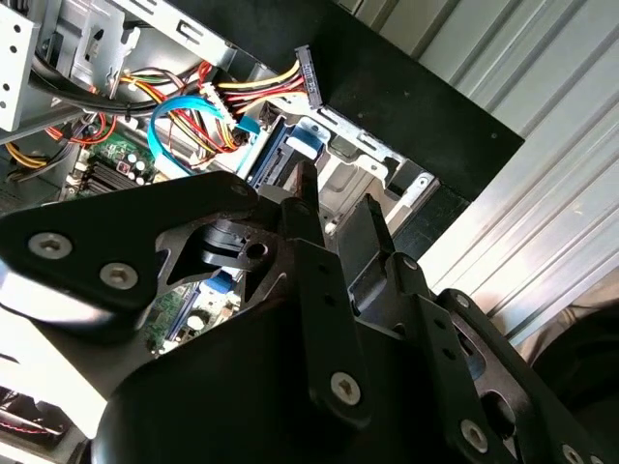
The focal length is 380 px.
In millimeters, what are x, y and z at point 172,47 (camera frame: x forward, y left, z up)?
(321, 115, 154)

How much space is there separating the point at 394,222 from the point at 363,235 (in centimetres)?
6.4

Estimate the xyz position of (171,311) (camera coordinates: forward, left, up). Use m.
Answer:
(0.448, 0.160, -0.096)

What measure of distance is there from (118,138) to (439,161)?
0.980 feet

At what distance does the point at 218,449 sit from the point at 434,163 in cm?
15.5

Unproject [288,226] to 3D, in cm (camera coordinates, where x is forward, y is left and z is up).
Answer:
(10.9, 0.6, 0.1)

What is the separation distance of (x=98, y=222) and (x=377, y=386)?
0.067 m

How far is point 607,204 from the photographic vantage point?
0.359m

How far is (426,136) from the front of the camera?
0.172 m

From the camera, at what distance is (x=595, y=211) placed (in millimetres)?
364

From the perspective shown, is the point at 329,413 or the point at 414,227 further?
the point at 414,227

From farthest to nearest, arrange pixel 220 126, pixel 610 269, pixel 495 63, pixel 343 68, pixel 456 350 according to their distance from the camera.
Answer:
pixel 610 269
pixel 495 63
pixel 220 126
pixel 343 68
pixel 456 350

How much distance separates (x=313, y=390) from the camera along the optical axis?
0.063m

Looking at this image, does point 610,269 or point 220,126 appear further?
point 610,269

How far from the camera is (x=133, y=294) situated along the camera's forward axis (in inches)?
2.76

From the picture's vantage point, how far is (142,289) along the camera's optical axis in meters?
0.072

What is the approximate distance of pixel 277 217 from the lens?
0.119 metres

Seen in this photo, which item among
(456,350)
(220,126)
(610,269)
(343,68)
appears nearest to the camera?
(456,350)

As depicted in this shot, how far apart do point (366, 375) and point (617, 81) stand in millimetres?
374

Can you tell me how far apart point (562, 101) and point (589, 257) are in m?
0.167

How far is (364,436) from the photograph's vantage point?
0.218ft

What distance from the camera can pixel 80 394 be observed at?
66 mm
